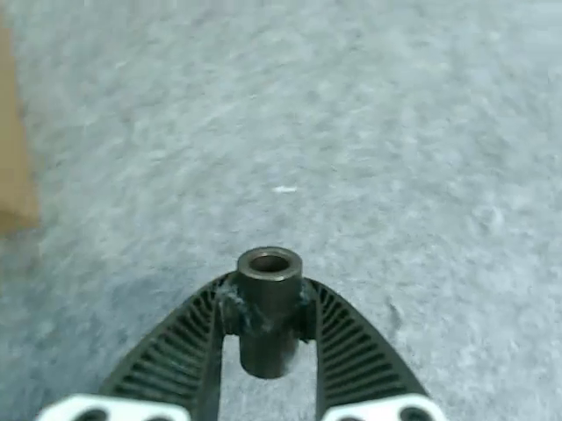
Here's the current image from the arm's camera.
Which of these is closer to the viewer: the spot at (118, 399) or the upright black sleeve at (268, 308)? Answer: the spot at (118, 399)
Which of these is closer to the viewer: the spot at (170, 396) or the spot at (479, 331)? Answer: the spot at (170, 396)
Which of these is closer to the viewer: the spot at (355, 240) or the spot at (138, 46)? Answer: the spot at (355, 240)
